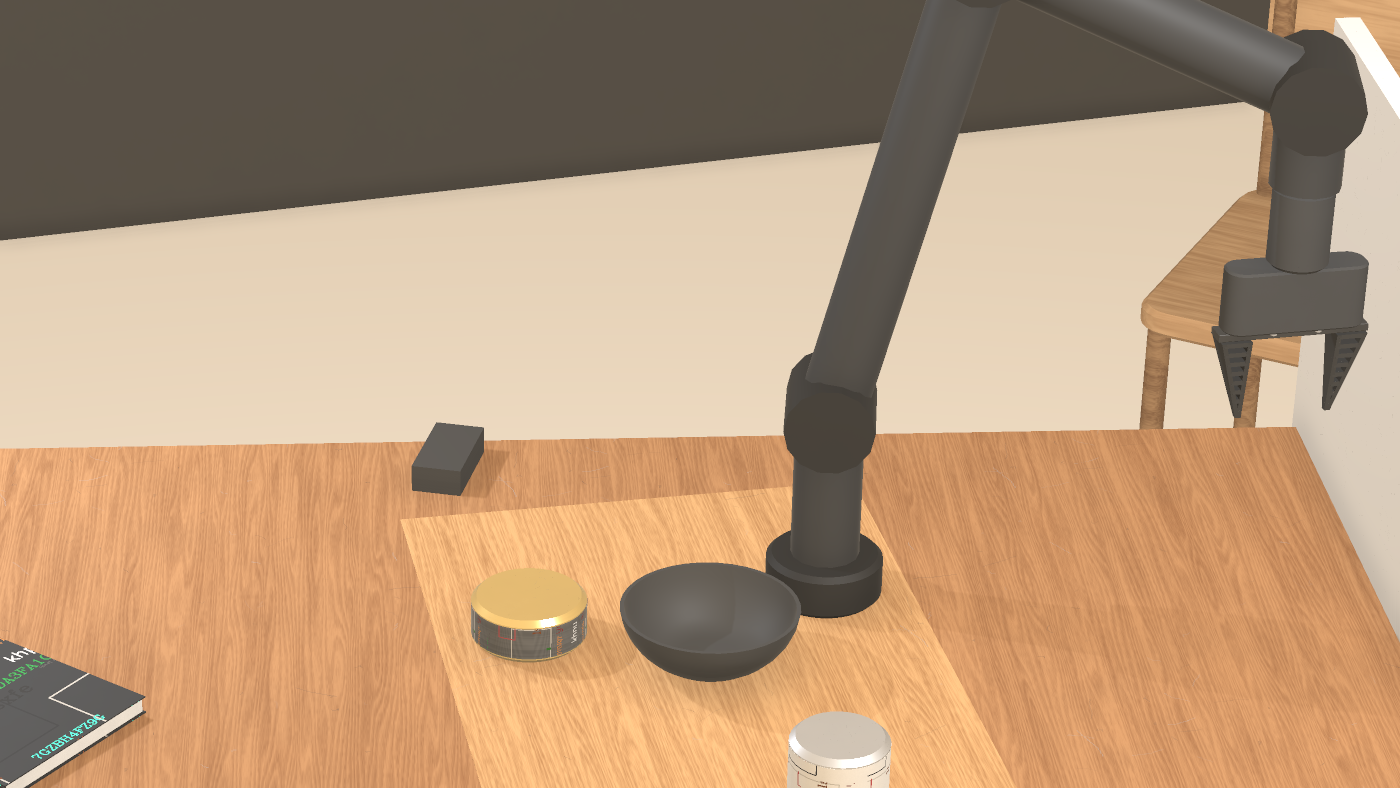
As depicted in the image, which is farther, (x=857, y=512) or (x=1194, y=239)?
(x=1194, y=239)

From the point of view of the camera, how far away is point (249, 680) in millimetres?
2673

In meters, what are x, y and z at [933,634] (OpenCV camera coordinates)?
(0.172, 0.177, 2.753)

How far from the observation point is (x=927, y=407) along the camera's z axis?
5.13m

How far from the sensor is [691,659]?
263.9 cm

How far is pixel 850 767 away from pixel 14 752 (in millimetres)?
596

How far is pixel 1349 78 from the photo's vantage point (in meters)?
2.56

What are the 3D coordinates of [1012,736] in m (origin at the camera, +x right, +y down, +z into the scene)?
(0.220, 0.241, 2.629)

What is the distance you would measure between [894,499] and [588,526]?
246mm

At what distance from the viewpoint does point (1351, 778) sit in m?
2.59

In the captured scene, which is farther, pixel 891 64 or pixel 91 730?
pixel 891 64

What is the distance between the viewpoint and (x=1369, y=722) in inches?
104.60

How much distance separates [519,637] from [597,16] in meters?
3.10

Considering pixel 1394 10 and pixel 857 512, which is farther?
pixel 1394 10

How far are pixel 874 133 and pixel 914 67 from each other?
132.11 inches

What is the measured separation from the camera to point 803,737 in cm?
239.3

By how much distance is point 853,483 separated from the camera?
2.74m
